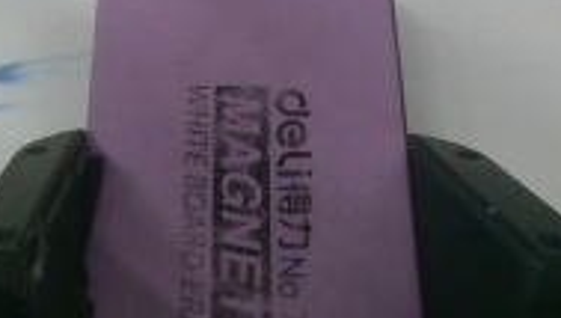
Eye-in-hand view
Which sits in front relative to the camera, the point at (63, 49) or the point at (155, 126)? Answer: The point at (155, 126) is closer.
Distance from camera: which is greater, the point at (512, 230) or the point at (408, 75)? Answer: My answer is the point at (408, 75).
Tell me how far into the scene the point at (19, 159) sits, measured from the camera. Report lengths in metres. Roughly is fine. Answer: About 0.08 meters from the camera.
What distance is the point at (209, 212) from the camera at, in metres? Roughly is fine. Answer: The depth is 0.09 meters.
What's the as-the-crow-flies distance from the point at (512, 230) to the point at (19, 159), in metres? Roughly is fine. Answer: Straight line: 0.06 meters.
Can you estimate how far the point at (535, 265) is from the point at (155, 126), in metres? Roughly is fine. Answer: My estimate is 0.05 meters.
